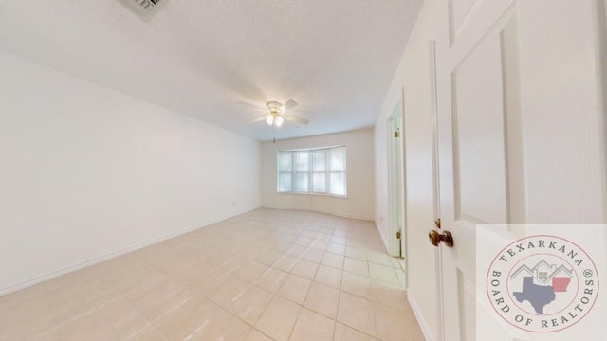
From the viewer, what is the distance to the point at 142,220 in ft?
8.69

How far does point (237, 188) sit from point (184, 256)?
2.25 meters

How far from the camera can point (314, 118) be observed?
3367mm

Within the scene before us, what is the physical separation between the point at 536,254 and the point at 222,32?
6.70 feet

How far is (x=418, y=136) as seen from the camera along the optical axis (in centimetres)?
133

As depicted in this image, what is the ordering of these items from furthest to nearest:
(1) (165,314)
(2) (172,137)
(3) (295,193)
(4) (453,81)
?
1. (3) (295,193)
2. (2) (172,137)
3. (1) (165,314)
4. (4) (453,81)

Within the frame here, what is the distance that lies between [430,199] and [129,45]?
278 centimetres

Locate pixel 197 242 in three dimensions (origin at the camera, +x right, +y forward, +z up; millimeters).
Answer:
(-1745, 2828, -1182)

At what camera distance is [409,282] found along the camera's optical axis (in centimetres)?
154

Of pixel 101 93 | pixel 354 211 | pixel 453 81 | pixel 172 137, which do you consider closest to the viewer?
pixel 453 81

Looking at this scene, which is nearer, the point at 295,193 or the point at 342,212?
the point at 342,212

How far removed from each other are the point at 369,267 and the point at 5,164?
3889 mm

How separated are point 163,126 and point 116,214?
1478 mm

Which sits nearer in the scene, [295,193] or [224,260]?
[224,260]

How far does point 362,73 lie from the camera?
1934mm

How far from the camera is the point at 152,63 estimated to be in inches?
70.1

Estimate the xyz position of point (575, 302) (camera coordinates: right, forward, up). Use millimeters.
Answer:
(538, 339, -262)

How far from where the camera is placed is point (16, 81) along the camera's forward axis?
5.59ft

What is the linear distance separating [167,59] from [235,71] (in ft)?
2.08

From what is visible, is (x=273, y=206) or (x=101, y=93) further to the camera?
(x=273, y=206)

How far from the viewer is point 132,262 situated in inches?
86.7

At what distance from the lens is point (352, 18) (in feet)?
4.19

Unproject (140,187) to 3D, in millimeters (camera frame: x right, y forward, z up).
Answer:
(-2499, 2633, -255)
